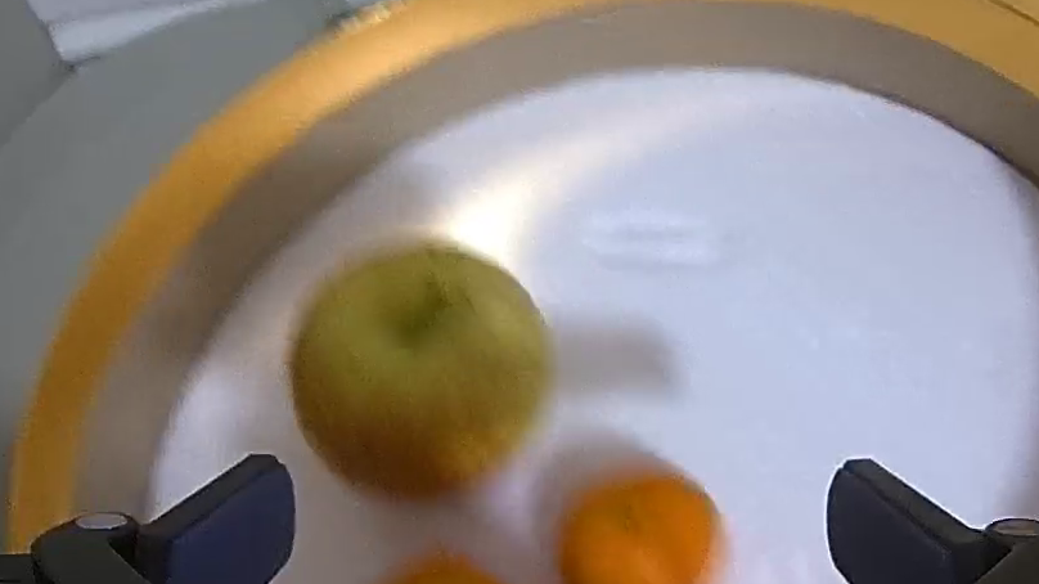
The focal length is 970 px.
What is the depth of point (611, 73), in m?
0.391
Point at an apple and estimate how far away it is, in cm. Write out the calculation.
Pixel: (422, 363)
Edges: (293, 400), (548, 340)
Size in the image = √((548 - 293)² + (400 - 340)²) = 262 px
True size ≈ 7.4 cm
Distance from the camera = focal length × true size / size in the image = 970 × 7.4 / 262 = 27.4 cm
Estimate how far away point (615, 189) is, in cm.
35.7
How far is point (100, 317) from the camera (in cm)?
30.4
